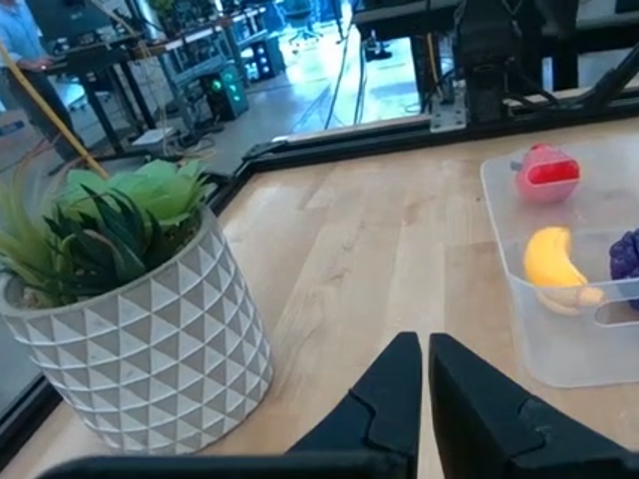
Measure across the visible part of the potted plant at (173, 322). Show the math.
Physical span ≈ 19.7 cm
Opposite edges: (12, 178), (261, 400)
Apparent span = √((261 - 12)² + (400 - 178)²) = 334 px
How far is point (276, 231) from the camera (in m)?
0.574
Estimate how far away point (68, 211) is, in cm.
25.4
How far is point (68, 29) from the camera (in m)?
3.517
